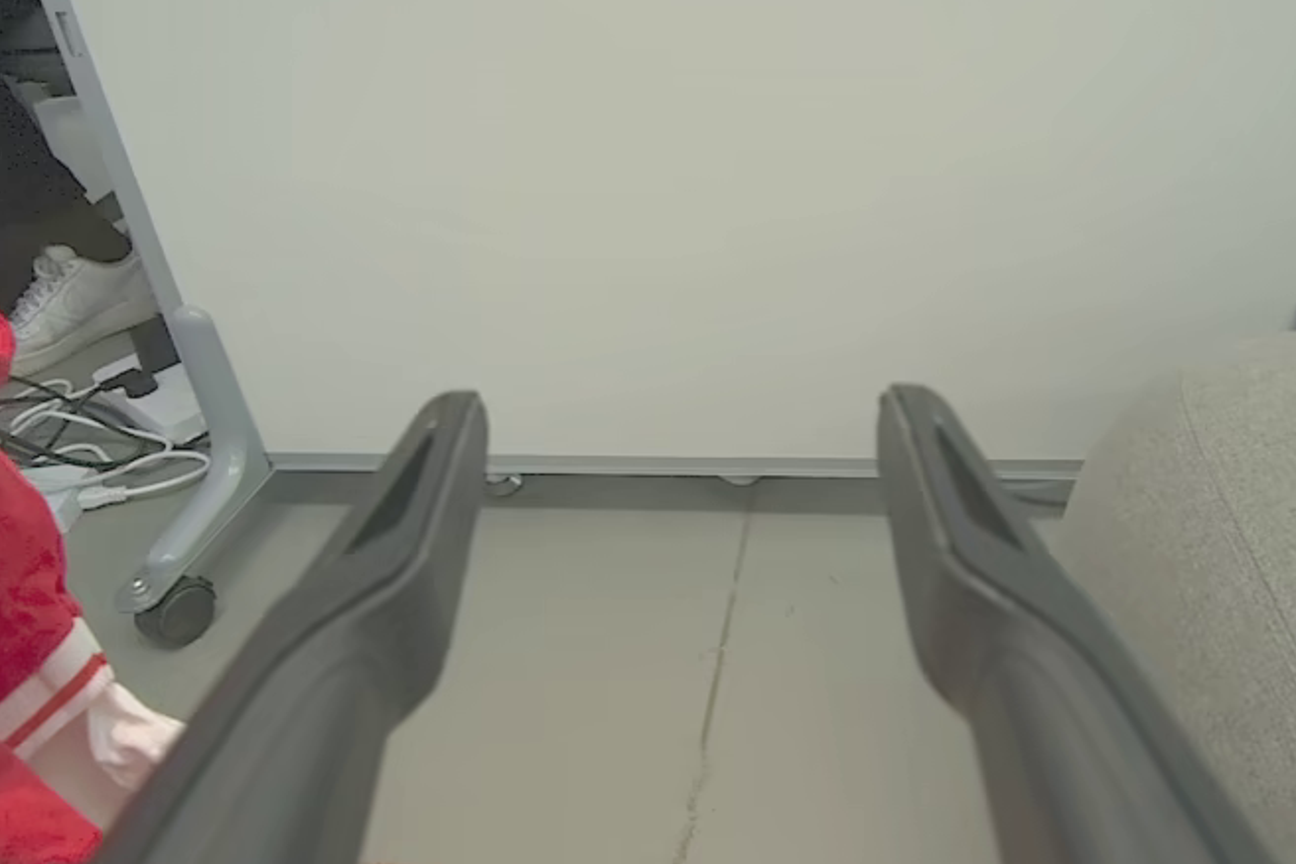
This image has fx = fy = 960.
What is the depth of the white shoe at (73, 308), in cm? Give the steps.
Actual size ~ 14.8 cm
Edges: (45, 248), (89, 341)
Apparent size = sqrt((89 - 45)**2 + (341 - 248)**2) = 103 px
Depth = focal length * actual size / apparent size = 960 * 14.8 / 103 = 137.9 cm
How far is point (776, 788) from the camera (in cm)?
68.7
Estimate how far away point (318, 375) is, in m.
0.921
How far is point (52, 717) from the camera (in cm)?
23.6
